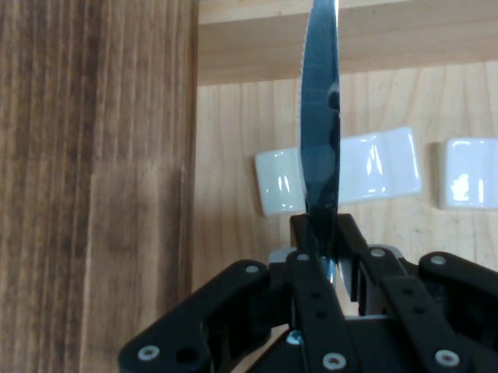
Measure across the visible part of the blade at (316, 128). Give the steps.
Real size ≈ 1.4 cm
Endpoints: (301, 128), (339, 128)
Size in the image = 339 - 301 = 38 px
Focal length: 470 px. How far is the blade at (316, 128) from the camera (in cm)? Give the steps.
Depth = focal length * real size / size in the image = 470 * 1.4 / 38 = 17.3 cm
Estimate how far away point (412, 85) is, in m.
0.331
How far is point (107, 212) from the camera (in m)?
0.237
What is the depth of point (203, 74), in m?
0.338
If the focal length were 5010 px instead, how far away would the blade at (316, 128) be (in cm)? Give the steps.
Depth = focal length * real size / size in the image = 5010 * 1.4 / 38 = 184.6 cm
